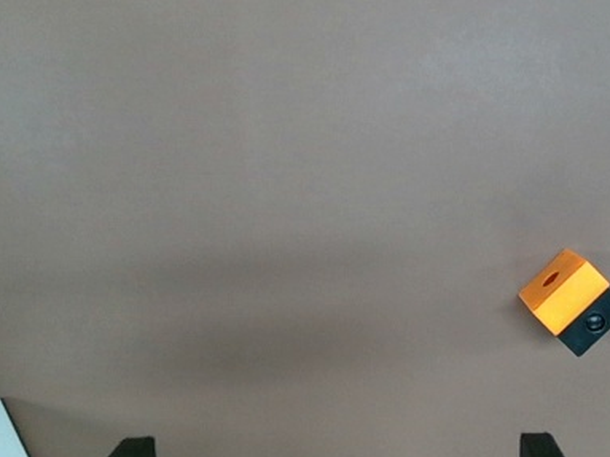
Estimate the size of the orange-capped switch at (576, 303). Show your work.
True size: about 8.4 cm
Endpoints: (543, 270), (604, 331)
Apparent size = sqrt((604 - 543)^2 + (331 - 270)^2) = 86 px
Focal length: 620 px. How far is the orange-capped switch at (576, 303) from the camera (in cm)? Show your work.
Distance = focal length * true size / apparent size = 620 * 8.4 / 86 = 60.6 cm
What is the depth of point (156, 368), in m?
0.680
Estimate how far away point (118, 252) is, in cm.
66.5
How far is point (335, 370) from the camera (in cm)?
67.7
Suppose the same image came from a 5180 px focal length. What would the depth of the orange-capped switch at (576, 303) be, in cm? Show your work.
Distance = focal length * true size / apparent size = 5180 * 8.4 / 86 = 506.0 cm
